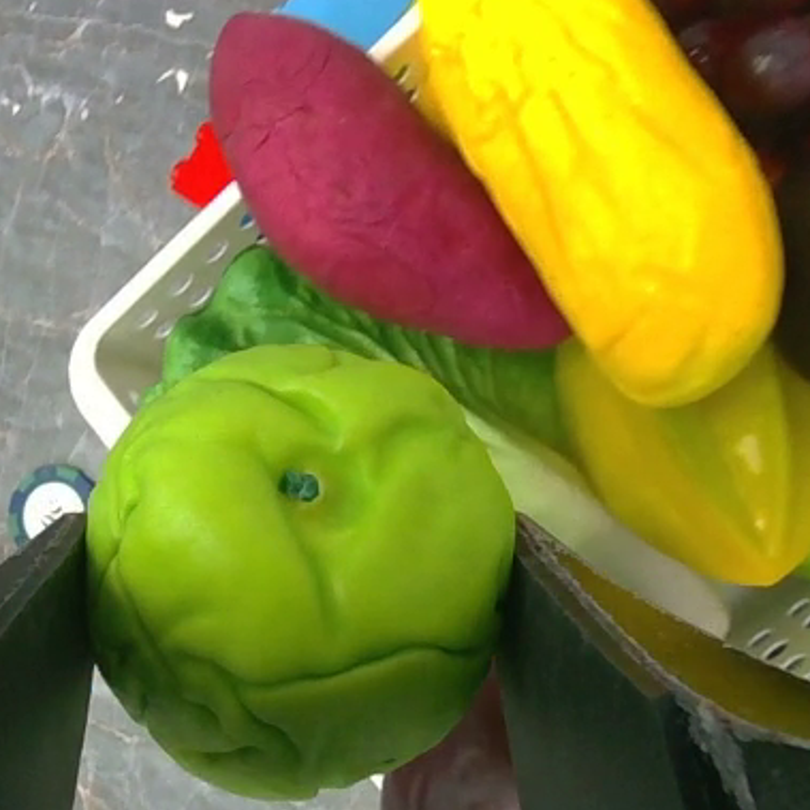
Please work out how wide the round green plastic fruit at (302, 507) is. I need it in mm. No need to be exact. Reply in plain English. Around 56 millimeters across.
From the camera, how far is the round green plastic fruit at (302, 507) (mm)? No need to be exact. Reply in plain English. Around 117 millimeters.
